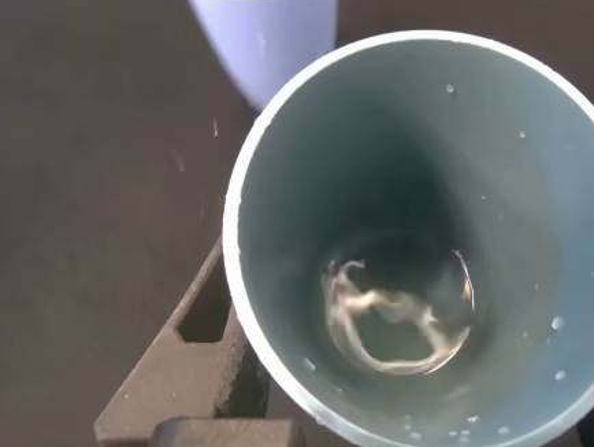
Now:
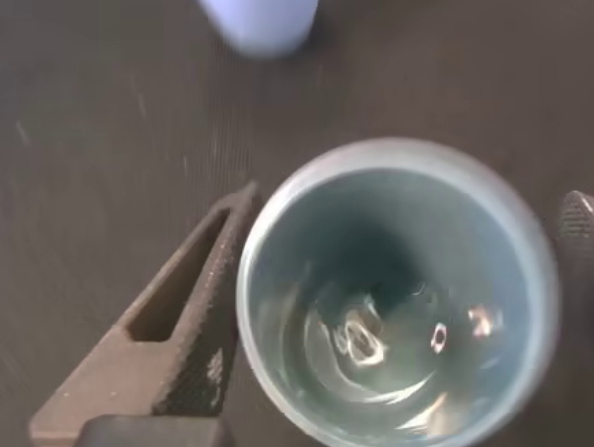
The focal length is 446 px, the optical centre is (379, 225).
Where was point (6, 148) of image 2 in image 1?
[67, 204]
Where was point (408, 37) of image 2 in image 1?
hidden
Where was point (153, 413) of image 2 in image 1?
[216, 414]
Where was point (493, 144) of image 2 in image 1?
hidden
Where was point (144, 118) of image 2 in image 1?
[182, 174]
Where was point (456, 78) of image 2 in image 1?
hidden
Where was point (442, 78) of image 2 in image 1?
hidden
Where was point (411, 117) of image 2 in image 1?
hidden
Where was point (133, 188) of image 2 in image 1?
[174, 236]
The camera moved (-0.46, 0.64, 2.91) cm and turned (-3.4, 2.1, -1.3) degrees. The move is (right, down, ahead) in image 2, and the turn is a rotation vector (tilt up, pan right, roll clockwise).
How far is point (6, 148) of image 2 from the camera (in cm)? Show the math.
Same point in image 1: (67, 204)
Lens distortion: too large to triangulate
Depth by eye ≈ 21.2 cm
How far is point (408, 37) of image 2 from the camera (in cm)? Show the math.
Same point in image 1: hidden, so can't triangulate
Depth by eye ≈ 25.5 cm
